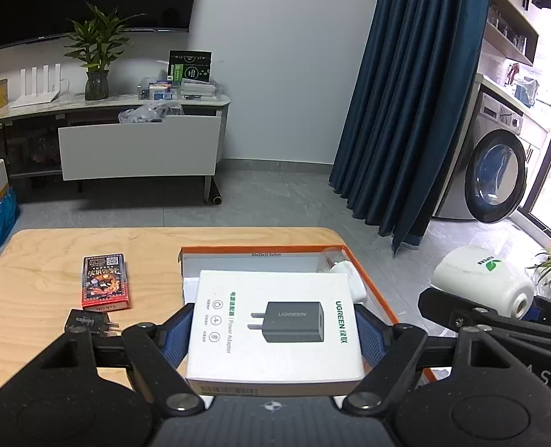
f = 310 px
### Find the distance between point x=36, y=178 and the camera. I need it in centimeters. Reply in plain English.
Looking through the camera, point x=36, y=178 is about 116.9 cm away.

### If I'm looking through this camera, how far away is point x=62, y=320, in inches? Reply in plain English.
Point x=62, y=320 appears at a camera distance of 11.3 in.

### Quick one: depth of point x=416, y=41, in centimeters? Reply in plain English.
Seen from the camera, point x=416, y=41 lies at a depth of 105.7 cm.

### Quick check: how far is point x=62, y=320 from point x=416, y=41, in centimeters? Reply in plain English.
The distance separating point x=62, y=320 and point x=416, y=41 is roughly 146.4 cm.

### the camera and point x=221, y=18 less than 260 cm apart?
yes

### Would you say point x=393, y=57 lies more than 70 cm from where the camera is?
yes

